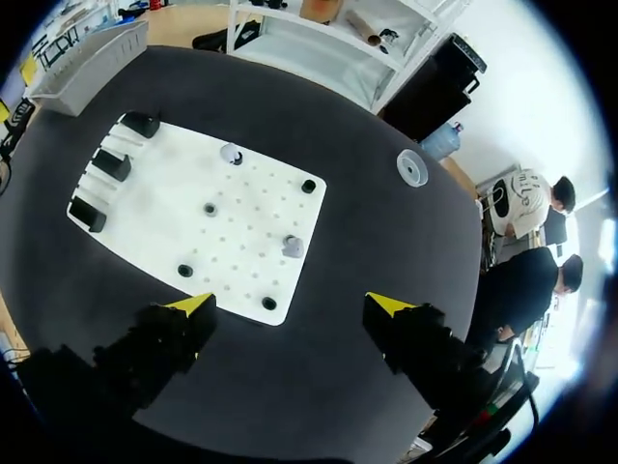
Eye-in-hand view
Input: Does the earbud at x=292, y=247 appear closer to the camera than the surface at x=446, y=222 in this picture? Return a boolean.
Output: true
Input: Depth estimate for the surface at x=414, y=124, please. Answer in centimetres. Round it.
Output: It's roughly 118 cm from the lens.
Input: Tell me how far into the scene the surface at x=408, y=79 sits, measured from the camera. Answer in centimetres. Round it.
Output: About 106 cm.
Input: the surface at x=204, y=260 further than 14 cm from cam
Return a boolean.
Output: true
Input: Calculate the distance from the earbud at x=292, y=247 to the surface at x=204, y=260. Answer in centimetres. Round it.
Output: It's about 8 cm.
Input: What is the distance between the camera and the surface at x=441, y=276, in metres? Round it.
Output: Roughly 0.25 m.
